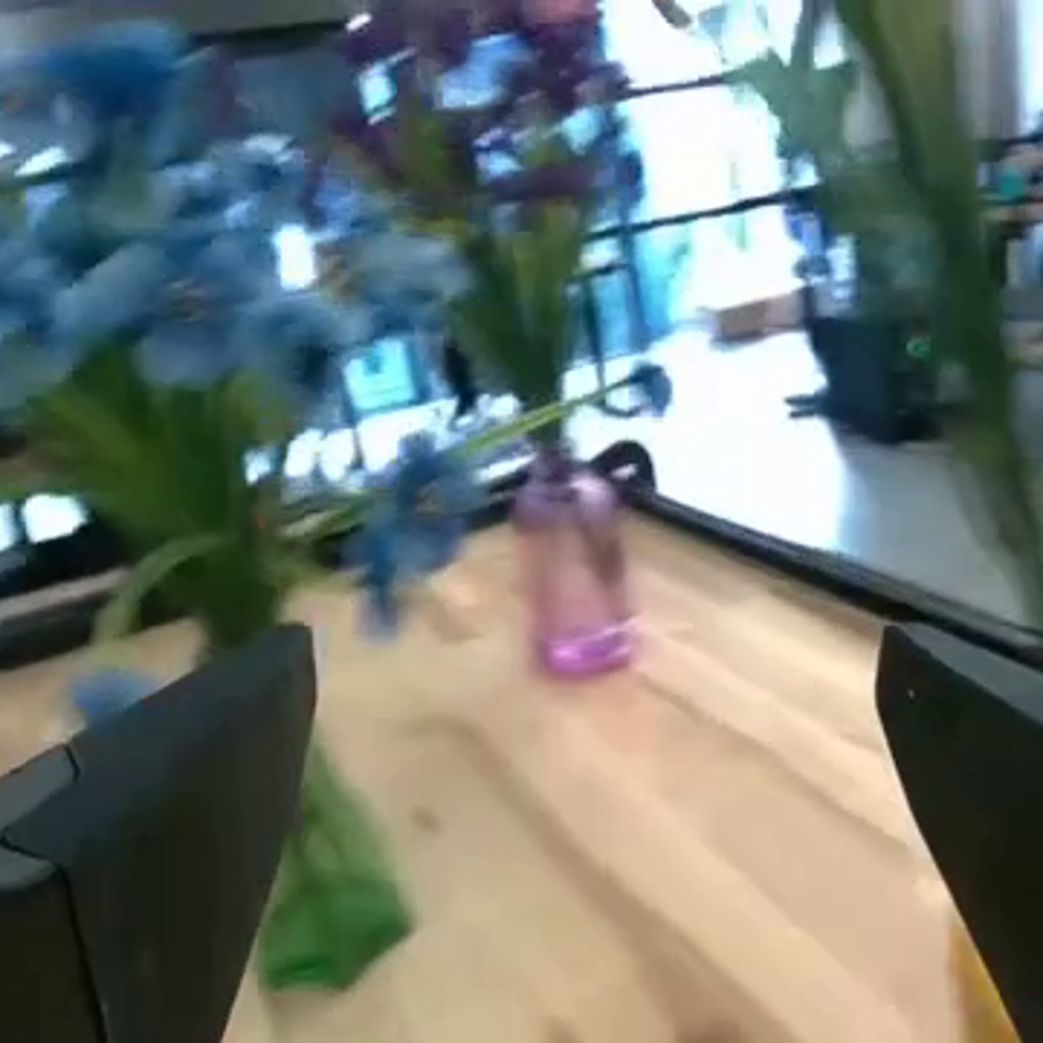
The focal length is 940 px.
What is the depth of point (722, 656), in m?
0.517
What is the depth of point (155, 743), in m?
0.074
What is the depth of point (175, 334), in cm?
23.5
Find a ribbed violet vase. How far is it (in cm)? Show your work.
Position in the image: (566, 517)
Endpoints: (557, 451), (587, 675)
Size in the image = √((587 - 557)² + (675 - 451)²) = 226 px
Real size ≈ 12.6 cm
Depth = focal length · real size / size in the image = 940 · 12.6 / 226 = 52.4 cm
